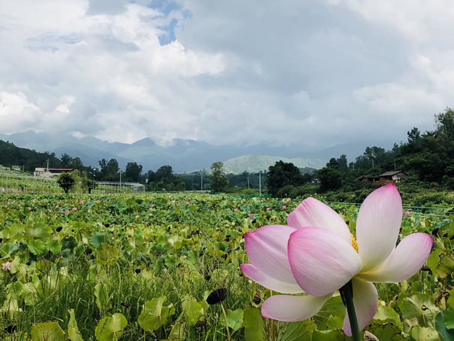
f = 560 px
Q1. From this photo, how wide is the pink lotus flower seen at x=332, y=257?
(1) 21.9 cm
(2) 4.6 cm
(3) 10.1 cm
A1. (1) 21.9 cm

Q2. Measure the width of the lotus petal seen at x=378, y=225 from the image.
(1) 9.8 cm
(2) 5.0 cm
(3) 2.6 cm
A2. (2) 5.0 cm

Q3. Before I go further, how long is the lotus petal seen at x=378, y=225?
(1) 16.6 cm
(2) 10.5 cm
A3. (2) 10.5 cm

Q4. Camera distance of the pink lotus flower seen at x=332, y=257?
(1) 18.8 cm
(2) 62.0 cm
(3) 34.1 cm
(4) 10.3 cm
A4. (2) 62.0 cm

